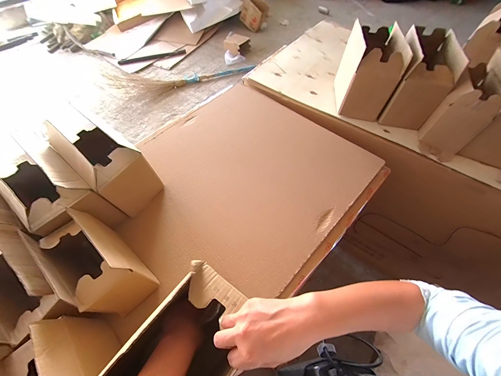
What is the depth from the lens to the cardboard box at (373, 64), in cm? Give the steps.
Edges: (396, 22), (362, 120)
Actual size parallel to the image plane ≈ 36.0 cm
Size in pixels = sqrt((396 - 362)^2 + (120 - 22)^2) = 104 px
Focal length ≈ 210 px
Depth = focal length * actual size / size in pixels = 210 * 36.0 / 104 = 72.7 cm
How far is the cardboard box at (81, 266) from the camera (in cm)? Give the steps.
Edges: (67, 210), (145, 299)
Actual size parallel to the image plane ≈ 25.2 cm
Size in pixels = sqrt((145 - 67)^2 + (299 - 210)^2) = 118 px
Depth = focal length * actual size / size in pixels = 210 * 25.2 / 118 = 44.8 cm
